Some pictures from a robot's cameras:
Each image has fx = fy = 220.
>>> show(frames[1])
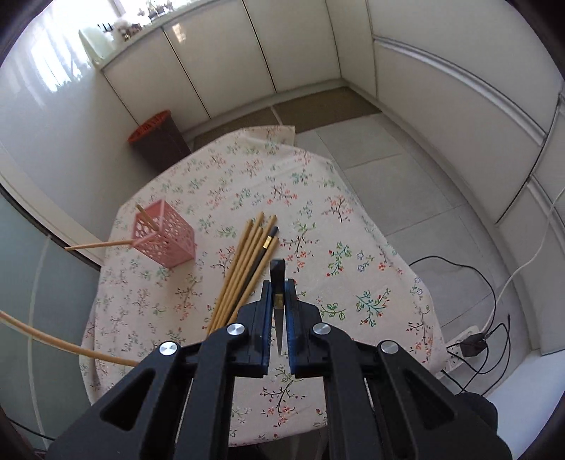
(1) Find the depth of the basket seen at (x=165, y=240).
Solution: Around 12.0 in.
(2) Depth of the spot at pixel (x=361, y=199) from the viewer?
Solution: Around 25.3 in.
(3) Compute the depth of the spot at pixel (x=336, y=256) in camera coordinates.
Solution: Around 11.7 in.
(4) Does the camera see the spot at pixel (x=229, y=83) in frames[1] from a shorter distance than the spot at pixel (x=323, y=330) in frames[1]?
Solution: No.
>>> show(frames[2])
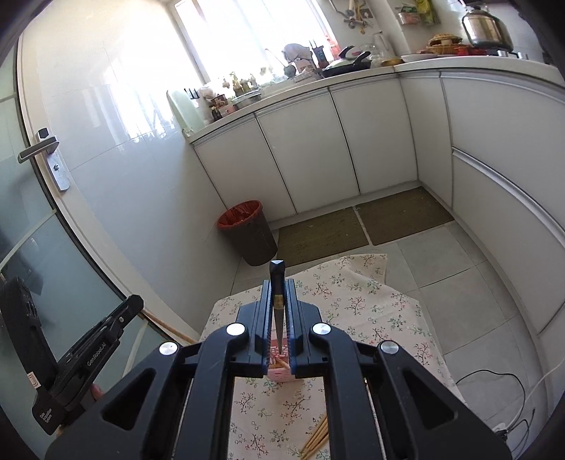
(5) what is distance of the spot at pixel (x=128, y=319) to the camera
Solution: Around 6.4 in.
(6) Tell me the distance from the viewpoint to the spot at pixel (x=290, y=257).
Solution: Around 45.5 in.
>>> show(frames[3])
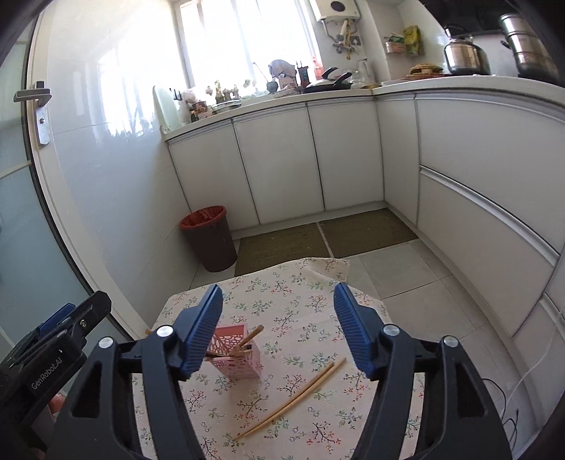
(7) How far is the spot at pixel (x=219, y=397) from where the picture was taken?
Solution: Around 12.7 in.
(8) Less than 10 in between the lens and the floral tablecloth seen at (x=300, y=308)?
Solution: No.
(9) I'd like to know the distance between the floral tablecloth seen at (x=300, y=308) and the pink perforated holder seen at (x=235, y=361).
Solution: Around 8.7 in.
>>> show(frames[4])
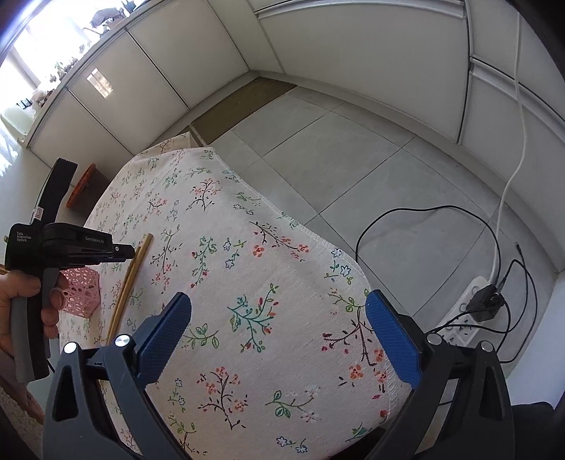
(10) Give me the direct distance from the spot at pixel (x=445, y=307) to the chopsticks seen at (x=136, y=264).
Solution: Around 19.7 in.
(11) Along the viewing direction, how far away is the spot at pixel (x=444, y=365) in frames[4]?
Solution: Around 1.8 in.
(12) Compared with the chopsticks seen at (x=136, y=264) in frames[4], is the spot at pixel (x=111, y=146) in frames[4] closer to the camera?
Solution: No.
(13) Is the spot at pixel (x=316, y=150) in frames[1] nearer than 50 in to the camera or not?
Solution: Yes.
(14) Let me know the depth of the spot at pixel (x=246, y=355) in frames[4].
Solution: Around 5.6 in.
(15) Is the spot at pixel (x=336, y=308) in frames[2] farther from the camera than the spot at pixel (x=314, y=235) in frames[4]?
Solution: Yes.
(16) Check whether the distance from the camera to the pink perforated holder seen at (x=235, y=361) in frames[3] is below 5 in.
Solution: No.
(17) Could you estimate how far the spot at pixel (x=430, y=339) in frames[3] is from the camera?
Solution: Around 20.8 in.
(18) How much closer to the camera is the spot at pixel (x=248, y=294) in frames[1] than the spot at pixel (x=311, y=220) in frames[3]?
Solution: 41.1 in.
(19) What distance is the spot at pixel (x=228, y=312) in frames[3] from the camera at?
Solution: Around 20.6 in.
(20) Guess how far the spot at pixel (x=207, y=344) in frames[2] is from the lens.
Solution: Around 2.7 in.
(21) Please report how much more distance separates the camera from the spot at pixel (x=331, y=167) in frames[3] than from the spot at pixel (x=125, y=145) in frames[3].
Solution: Around 18.7 in.
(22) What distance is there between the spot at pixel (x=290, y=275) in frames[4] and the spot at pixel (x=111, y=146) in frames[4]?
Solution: Around 48.5 in.
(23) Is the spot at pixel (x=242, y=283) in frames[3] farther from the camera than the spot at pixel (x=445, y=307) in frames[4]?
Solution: Yes.
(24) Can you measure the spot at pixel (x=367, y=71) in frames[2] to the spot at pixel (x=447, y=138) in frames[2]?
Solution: Around 19.9 in.
